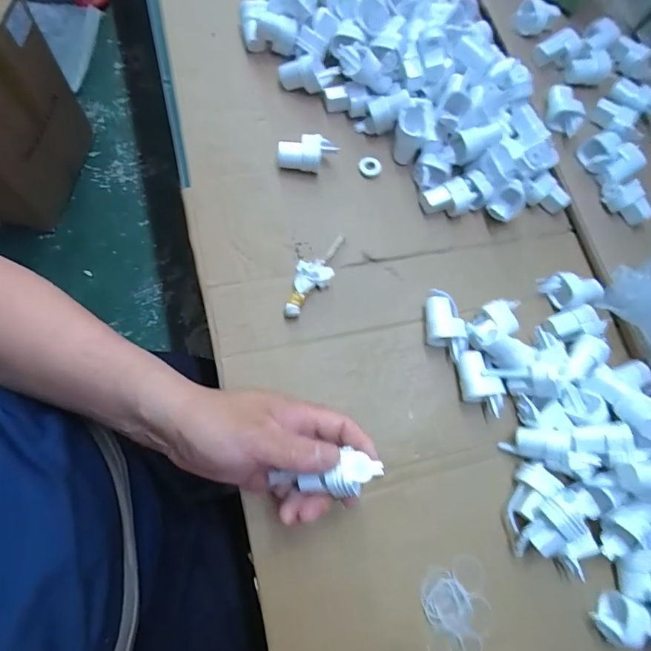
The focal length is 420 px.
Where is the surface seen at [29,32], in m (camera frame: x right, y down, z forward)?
(-0.614, -0.606, 0.867)

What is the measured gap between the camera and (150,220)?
116.3 cm

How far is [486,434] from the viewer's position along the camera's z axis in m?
0.400

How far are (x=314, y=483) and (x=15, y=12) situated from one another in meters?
1.072

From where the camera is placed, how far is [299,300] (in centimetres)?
40.0

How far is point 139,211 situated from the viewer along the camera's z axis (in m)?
1.173

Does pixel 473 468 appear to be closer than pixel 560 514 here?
No

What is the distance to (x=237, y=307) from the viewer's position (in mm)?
405

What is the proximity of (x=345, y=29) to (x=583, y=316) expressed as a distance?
1.286 ft

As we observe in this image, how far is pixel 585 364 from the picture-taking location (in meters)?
0.397

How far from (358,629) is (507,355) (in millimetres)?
265

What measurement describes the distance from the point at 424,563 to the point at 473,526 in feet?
0.181

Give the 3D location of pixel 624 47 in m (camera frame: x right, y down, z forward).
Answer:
(0.364, -0.338, 0.509)

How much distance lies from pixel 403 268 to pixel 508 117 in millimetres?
221

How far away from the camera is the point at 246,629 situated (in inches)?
18.38

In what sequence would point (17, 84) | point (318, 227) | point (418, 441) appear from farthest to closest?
point (17, 84)
point (318, 227)
point (418, 441)

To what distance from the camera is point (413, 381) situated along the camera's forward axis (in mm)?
405

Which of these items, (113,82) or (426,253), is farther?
(113,82)

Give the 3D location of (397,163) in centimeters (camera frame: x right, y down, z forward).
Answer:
(8.0, -18.1, 46.8)

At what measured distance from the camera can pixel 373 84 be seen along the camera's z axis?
441 mm

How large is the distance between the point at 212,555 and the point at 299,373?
0.265 meters

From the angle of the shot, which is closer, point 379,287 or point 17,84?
point 379,287

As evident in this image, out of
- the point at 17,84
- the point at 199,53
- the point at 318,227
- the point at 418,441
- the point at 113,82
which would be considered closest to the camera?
the point at 418,441
